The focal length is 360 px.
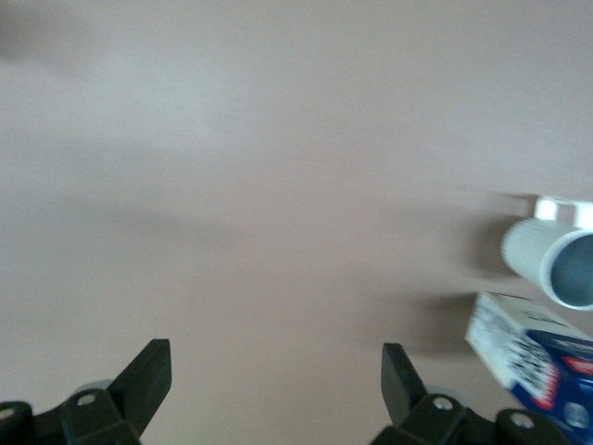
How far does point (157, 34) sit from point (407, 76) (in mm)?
312

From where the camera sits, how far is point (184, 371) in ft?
1.747

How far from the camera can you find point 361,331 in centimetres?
49.2

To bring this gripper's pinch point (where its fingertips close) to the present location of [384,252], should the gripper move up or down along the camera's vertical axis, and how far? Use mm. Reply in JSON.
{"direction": "up", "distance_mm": 28}

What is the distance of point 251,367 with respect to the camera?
0.520 metres

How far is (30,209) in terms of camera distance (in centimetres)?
50.7

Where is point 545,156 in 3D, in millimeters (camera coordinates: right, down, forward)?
(295, -84, 426)

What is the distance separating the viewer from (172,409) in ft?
1.799

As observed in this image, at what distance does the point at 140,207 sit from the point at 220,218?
0.114 metres

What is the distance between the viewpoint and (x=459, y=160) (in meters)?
0.437

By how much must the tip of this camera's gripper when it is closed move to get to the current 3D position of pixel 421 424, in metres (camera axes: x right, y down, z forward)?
(0.042, -0.010, -0.070)

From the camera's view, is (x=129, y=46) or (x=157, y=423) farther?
(x=157, y=423)

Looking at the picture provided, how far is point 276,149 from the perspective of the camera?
456mm

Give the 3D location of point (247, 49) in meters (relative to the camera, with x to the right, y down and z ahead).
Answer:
(-0.063, -0.216, 0.436)

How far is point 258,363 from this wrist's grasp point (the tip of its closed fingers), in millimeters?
381

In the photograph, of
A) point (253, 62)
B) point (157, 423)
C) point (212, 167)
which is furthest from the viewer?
point (157, 423)

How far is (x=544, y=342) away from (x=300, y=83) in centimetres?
38.2

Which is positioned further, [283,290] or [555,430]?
[283,290]

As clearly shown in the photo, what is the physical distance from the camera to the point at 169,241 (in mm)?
494

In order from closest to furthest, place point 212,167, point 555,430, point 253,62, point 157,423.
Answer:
point 555,430 < point 253,62 < point 212,167 < point 157,423

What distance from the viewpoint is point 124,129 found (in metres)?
0.471

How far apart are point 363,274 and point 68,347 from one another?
1.514 feet

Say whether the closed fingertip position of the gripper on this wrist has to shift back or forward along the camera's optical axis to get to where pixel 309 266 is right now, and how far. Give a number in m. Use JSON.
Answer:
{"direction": "forward", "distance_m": 0.317}

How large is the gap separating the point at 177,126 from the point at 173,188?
3.19 inches

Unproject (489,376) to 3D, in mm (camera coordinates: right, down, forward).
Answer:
(260, 205, 487)

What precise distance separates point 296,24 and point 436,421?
443 millimetres

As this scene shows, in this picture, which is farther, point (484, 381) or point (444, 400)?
point (484, 381)
